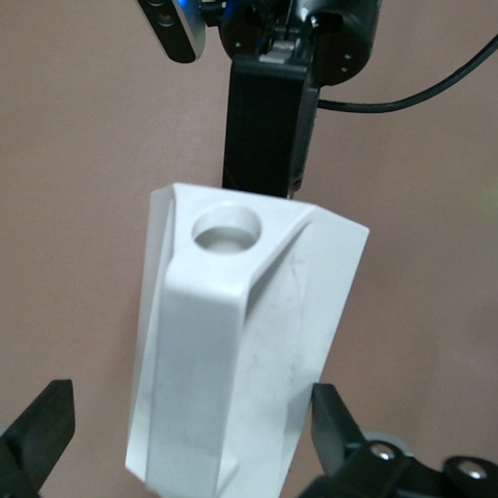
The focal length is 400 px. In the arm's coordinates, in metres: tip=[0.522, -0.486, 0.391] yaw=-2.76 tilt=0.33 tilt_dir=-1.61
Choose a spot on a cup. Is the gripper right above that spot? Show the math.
Cup: pixel (233, 363)
Where the gripper would land: (191, 405)
Error right in the picture ≈ 0.009 m
Error up in the picture ≈ 0.019 m
Picture right, in the arm's axes = (cos(yaw), sin(yaw)) = (cos(-2.76), sin(-2.76)) = (-0.928, -0.372)
Picture up, in the arm's axes = (-sin(yaw), cos(yaw)) = (0.372, -0.928)
Move = error right * picture right + error up * picture up = 0.009 * (-0.928, -0.372) + 0.019 * (0.372, -0.928) = (-0.001, -0.021) m
Target = tip + move = (0.522, -0.486) + (-0.001, -0.021) = (0.521, -0.507) m
Length of the move = sqrt((-0.001)^2 + (-0.021)^2) = 0.021 m
Lined up (within 0.02 m)? 0.021 >= 0.02, so no
